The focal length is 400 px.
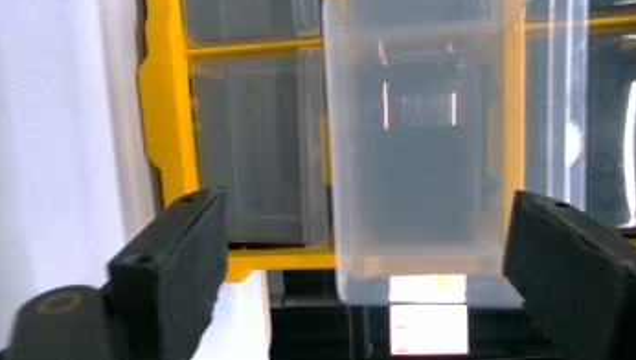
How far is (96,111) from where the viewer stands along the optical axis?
19.4 centimetres

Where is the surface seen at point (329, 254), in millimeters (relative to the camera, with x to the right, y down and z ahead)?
(7, 43, 228)

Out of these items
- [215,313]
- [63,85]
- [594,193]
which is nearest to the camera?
[63,85]

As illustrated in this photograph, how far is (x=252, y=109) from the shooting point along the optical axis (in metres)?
0.239

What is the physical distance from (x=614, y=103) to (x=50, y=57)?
0.908 ft

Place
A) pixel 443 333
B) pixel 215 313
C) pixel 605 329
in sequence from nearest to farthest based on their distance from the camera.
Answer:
pixel 605 329 → pixel 215 313 → pixel 443 333

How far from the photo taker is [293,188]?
0.784ft

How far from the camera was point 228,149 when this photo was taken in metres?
0.245

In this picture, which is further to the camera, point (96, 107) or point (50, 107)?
point (96, 107)

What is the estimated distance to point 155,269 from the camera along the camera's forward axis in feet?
0.213

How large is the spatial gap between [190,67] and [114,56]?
42 mm

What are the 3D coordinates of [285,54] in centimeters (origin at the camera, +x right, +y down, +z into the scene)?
(-1.8, -7.2, 22.9)

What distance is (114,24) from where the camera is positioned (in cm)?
21.1

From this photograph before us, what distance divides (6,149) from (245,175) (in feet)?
0.398

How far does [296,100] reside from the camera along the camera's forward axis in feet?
0.765

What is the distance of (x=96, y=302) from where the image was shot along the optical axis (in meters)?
0.063

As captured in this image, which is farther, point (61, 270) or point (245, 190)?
point (245, 190)

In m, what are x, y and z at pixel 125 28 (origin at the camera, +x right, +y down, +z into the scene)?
(-0.105, -0.083, 0.220)

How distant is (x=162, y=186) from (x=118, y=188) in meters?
0.030

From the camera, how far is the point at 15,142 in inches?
5.85

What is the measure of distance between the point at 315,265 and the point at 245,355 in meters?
0.208

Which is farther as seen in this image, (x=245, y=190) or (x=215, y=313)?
(x=215, y=313)
